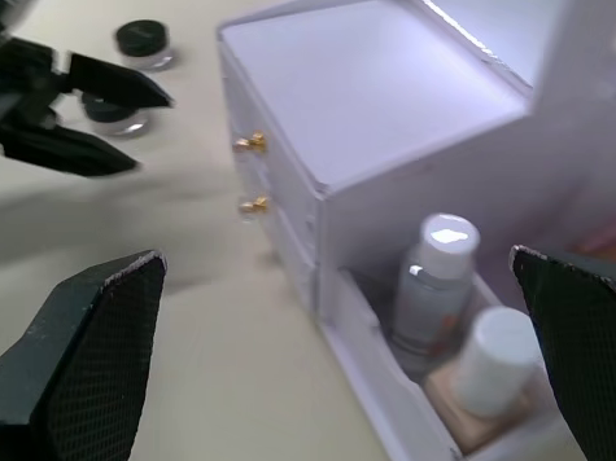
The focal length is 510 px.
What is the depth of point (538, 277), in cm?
9.6
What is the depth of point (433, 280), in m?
0.222
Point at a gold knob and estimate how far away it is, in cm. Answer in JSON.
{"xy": [256, 144], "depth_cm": 28.3}
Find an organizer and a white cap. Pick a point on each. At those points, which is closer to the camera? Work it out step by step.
Organizer: pixel (463, 87), depth: about 27.0 cm
White cap: pixel (451, 238), depth: about 21.1 cm
Compare the depths: 21.1 < 27.0
Answer: white cap
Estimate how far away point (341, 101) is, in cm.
26.4
